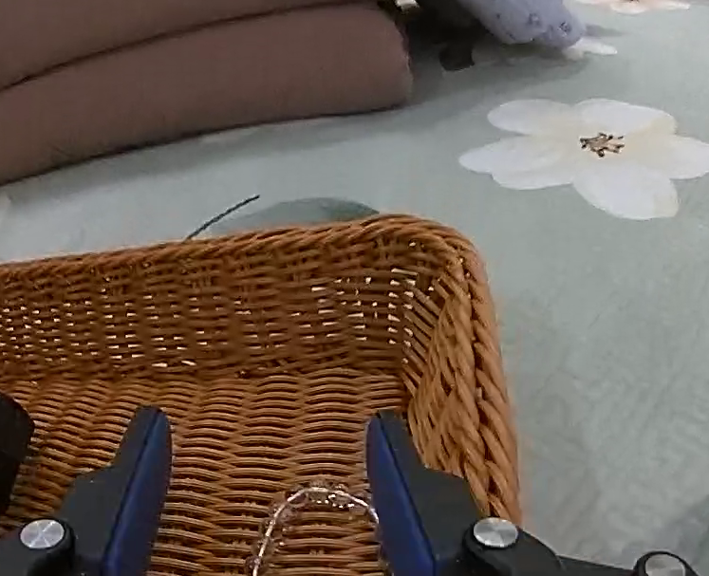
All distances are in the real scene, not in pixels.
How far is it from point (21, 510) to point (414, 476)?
7.47 inches

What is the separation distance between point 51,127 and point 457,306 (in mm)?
509

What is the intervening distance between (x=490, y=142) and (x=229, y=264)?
26.3cm

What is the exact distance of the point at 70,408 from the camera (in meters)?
0.254

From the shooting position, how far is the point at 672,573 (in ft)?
0.226

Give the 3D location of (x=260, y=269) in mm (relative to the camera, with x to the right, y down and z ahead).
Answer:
(-40, -8, 246)

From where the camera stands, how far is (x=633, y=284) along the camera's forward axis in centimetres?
27.6

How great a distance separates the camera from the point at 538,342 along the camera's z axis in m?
0.258

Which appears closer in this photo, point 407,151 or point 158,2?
point 407,151

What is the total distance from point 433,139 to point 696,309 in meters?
0.260

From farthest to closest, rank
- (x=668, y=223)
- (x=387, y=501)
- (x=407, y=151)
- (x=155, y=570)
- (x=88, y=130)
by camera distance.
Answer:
(x=88, y=130) → (x=407, y=151) → (x=668, y=223) → (x=155, y=570) → (x=387, y=501)

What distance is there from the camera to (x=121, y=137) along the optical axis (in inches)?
21.31

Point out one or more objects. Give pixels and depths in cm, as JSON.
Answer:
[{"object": "floral green bedspread", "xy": [700, 308], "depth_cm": 25.2}]

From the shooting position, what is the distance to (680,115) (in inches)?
16.69

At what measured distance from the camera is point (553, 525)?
18.5cm

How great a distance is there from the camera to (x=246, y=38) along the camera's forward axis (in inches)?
19.65

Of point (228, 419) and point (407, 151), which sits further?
point (407, 151)

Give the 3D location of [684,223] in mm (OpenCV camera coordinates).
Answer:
(198, -36, 307)
